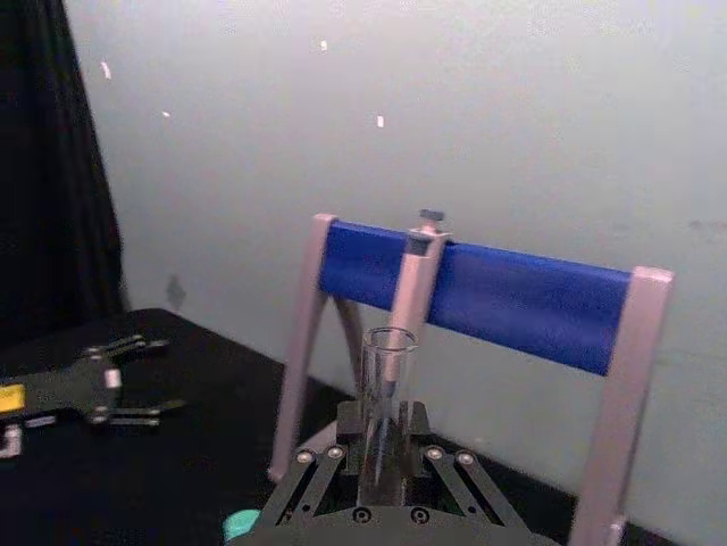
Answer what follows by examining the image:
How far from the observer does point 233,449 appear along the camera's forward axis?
1.694ft

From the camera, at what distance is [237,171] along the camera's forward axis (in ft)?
2.202

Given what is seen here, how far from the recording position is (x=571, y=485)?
46.2 cm

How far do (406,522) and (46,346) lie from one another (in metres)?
0.850

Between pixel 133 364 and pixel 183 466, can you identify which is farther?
pixel 133 364

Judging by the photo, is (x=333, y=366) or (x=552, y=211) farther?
(x=333, y=366)

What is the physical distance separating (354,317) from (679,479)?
0.335 meters

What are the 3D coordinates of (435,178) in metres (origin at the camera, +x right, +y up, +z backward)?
(0.079, 0.100, -0.471)

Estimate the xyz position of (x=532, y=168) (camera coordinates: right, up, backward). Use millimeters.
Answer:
(157, 95, -408)

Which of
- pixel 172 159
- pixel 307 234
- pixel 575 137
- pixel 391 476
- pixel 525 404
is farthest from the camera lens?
pixel 172 159

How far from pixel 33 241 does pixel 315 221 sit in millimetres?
760

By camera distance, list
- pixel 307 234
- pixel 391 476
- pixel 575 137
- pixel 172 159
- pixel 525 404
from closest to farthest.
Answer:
pixel 391 476 → pixel 575 137 → pixel 525 404 → pixel 307 234 → pixel 172 159

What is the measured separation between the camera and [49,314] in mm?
938

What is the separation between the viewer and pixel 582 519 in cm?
29.4

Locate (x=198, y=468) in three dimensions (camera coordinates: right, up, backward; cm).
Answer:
(-17.7, -21.3, -48.6)

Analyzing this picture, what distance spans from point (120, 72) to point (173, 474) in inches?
27.45

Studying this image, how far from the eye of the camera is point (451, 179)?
18.11 inches

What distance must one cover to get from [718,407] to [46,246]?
110.0cm

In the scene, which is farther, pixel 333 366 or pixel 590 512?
pixel 333 366

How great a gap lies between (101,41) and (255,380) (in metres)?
0.676

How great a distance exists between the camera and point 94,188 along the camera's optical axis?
915 millimetres

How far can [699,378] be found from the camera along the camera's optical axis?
366mm

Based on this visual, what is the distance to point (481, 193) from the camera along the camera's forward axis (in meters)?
0.445
